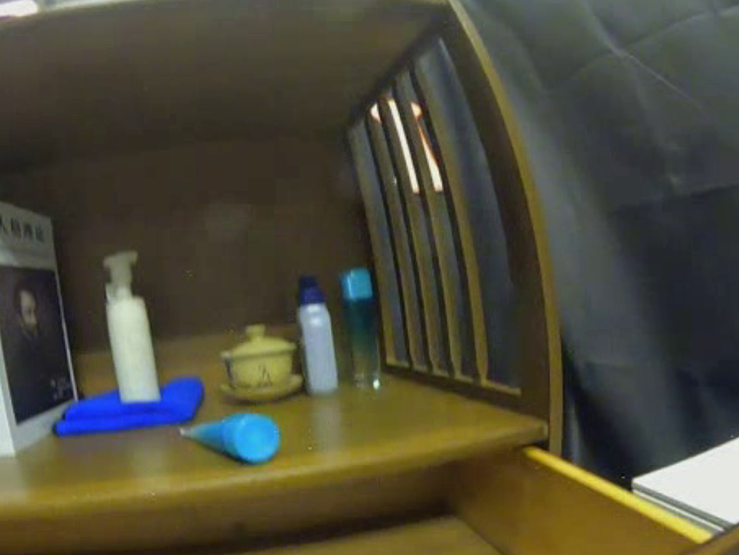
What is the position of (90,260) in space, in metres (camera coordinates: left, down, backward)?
(0.339, -0.036, -0.600)

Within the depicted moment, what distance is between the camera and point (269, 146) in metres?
0.694

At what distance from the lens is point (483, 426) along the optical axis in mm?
369

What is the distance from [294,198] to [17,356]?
414mm

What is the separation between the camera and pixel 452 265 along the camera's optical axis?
19.85 inches

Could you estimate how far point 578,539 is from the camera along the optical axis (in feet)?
0.915

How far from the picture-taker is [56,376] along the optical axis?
1.572 feet

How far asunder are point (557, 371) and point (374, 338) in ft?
0.921

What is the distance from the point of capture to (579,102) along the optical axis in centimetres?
114.8

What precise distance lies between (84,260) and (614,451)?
1.157 m

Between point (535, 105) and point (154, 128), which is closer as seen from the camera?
point (154, 128)

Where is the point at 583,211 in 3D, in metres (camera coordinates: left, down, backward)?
(-0.501, -0.194, -1.156)

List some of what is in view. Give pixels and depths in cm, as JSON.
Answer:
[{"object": "small lidded cup", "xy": [256, 361], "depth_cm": 52.1}, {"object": "countertop", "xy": [333, 431], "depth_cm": 39.4}, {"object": "blue cloth", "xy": [118, 415], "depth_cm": 44.7}, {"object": "white pump bottle", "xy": [131, 335], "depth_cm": 50.6}]

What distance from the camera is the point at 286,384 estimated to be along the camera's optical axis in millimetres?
535

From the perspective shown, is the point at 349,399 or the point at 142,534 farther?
the point at 349,399

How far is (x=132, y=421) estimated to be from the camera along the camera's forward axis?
44.3cm

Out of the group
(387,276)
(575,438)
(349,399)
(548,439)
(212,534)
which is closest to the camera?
(548,439)

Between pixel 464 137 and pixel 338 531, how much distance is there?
0.847 m
